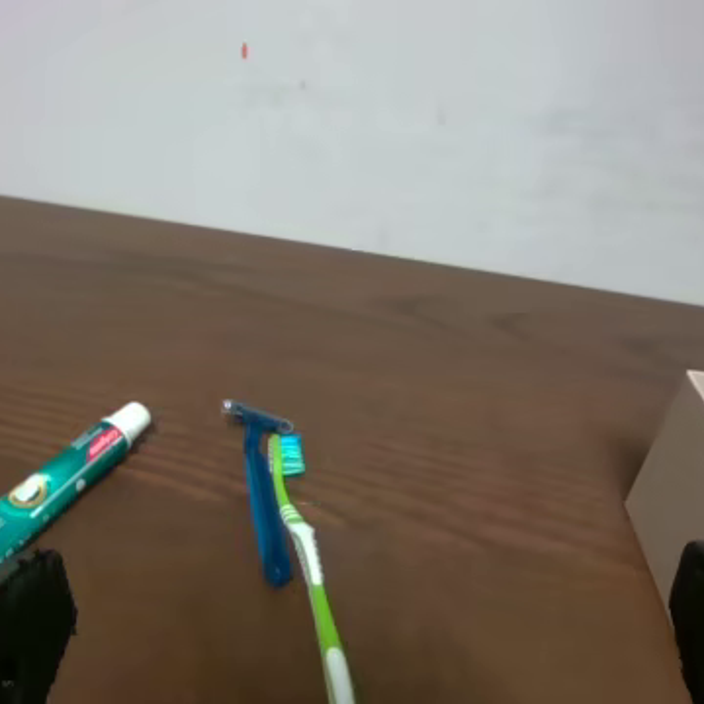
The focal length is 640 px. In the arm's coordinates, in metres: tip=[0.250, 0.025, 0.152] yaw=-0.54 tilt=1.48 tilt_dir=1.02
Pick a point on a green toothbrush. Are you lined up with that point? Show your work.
Green toothbrush: pixel (284, 442)
Going straight down, the gripper lands: below the picture
Error right in the picture ≈ -0.020 m
Error up in the picture ≈ 0.215 m
Picture right, in the arm's axes = (cos(yaw), sin(yaw)) = (cos(-0.54), sin(-0.54)) = (0.858, -0.514)
Picture up, in the arm's axes = (-sin(yaw), cos(yaw)) = (0.514, 0.858)
Move = error right × picture right + error up × picture up = -0.020 × (0.858, -0.514) + 0.215 × (0.514, 0.858) = (0.093, 0.195) m
New position = tip + move = (0.250, 0.025) + (0.093, 0.195) = (0.343, 0.220) m
Length of the move = √(0.093² + 0.195²) = 0.216 m
Lined up (within 0.02 m)? 0.216 ≥ 0.02, so no
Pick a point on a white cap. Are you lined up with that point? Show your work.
White cap: pixel (132, 417)
Going straight down, the gripper lands: below the picture
Error right in the picture ≈ -0.104 m
Error up in the picture ≈ 0.213 m
Picture right, in the arm's axes = (cos(yaw), sin(yaw)) = (cos(-0.54), sin(-0.54)) = (0.858, -0.514)
Picture up, in the arm's axes = (-sin(yaw), cos(yaw)) = (0.514, 0.858)
Move = error right × picture right + error up × picture up = -0.104 × (0.858, -0.514) + 0.213 × (0.514, 0.858) = (0.020, 0.236) m
New position = tip + move = (0.250, 0.025) + (0.020, 0.236) = (0.270, 0.261) m
Length of the move = √(0.020² + 0.236²) = 0.237 m
Lined up (within 0.02 m)? 0.237 ≥ 0.02, so no
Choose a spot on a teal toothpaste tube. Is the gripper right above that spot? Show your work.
Teal toothpaste tube: pixel (2, 528)
Going straight down, the gripper lands: below the picture
Error right in the picture ≈ -0.139 m
Error up in the picture ≈ 0.135 m
Picture right, in the arm's axes = (cos(yaw), sin(yaw)) = (cos(-0.54), sin(-0.54)) = (0.858, -0.514)
Picture up, in the arm's axes = (-sin(yaw), cos(yaw)) = (0.514, 0.858)
Move = error right × picture right + error up × picture up = -0.139 × (0.858, -0.514) + 0.135 × (0.514, 0.858) = (-0.050, 0.187) m
New position = tip + move = (0.250, 0.025) + (-0.050, 0.187) = (0.200, 0.212) m
Length of the move = √((-0.050)² + 0.187²) = 0.194 m
Lined up (within 0.02 m)? 0.194 ≥ 0.02, so no
